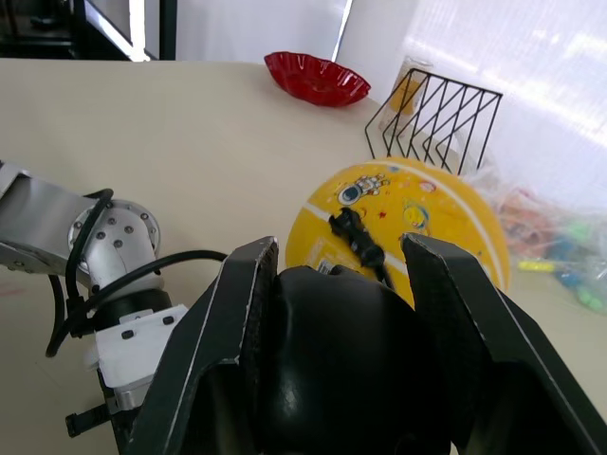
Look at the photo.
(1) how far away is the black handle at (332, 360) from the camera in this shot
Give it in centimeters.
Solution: The camera is 6.8 centimeters from the black handle at (332, 360).
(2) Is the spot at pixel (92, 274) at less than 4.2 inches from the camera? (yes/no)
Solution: No.
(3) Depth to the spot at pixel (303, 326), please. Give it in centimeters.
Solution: Its depth is about 7.2 centimeters.
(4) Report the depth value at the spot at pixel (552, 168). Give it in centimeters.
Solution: Maybe 70.3 centimeters.
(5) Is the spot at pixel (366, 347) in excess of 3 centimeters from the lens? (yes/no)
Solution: Yes.
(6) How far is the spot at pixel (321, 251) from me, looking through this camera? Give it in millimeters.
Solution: It's 253 millimeters away.
